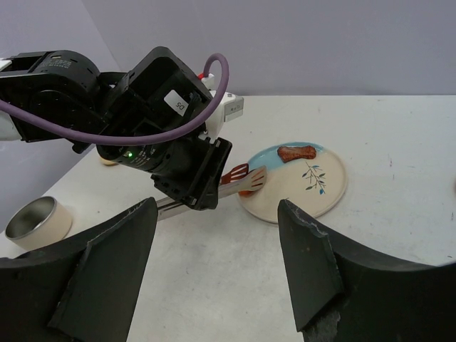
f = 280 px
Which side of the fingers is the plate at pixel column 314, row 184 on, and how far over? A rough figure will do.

6 inches right

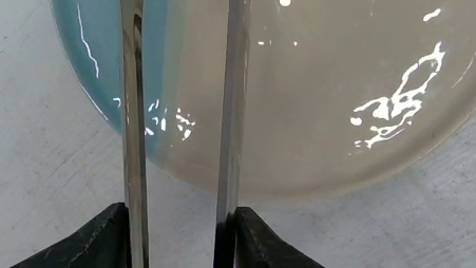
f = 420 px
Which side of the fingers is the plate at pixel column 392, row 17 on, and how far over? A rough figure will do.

3 inches right

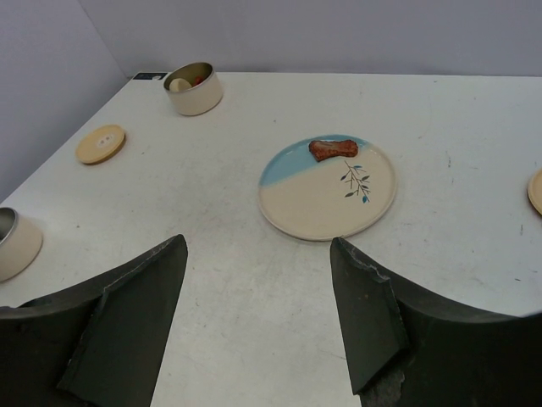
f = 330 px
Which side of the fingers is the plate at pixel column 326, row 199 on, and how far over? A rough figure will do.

3 inches right

